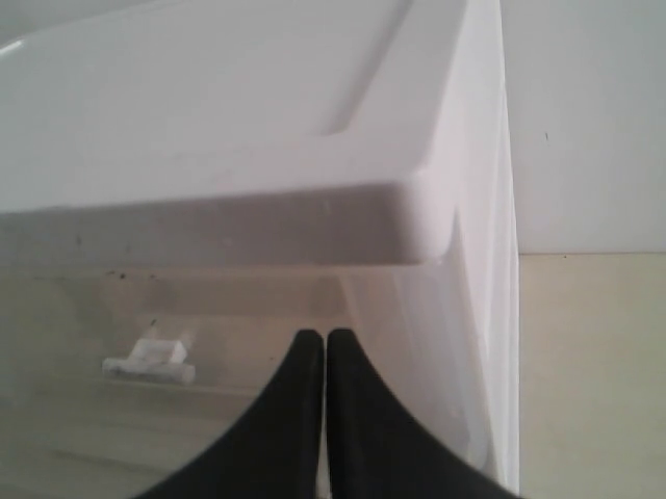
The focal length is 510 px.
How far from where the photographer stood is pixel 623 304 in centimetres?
33.9

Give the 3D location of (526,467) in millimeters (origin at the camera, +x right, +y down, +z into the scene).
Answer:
(101, 124, 269)

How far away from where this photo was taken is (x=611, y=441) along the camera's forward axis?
270 mm

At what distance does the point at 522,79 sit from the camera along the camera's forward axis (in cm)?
32.0

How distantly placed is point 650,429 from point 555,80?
0.202 m

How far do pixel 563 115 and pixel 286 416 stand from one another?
0.308 m

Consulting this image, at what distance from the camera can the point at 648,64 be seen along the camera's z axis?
11.54 inches

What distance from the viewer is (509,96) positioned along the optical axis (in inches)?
12.99

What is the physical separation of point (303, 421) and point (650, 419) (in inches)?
10.63

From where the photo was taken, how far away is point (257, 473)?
2.48 inches

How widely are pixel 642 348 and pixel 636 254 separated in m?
0.089

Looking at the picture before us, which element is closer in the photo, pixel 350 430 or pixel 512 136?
pixel 350 430

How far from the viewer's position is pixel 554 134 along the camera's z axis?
33.6 centimetres

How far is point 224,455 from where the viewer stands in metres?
0.068

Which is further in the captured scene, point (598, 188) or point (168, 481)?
point (598, 188)

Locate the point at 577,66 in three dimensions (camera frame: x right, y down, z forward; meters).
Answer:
(0.145, -0.096, 0.305)

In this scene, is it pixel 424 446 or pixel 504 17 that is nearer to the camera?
pixel 424 446

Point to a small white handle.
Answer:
[151, 359]
